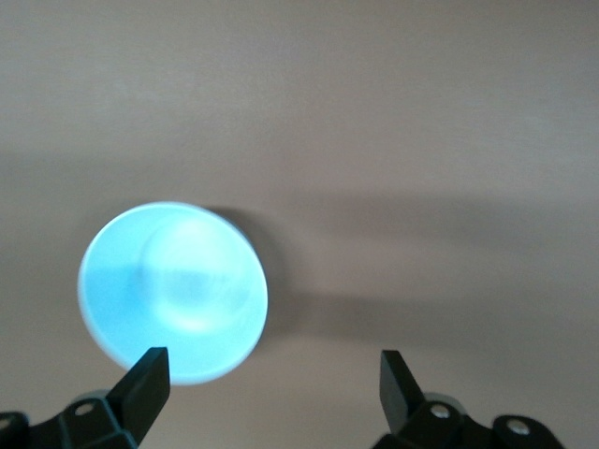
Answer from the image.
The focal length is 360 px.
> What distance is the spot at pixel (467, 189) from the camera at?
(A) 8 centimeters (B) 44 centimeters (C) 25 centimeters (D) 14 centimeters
C
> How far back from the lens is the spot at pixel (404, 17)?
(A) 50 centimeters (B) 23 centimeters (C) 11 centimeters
B
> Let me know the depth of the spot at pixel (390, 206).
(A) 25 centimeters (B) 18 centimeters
A
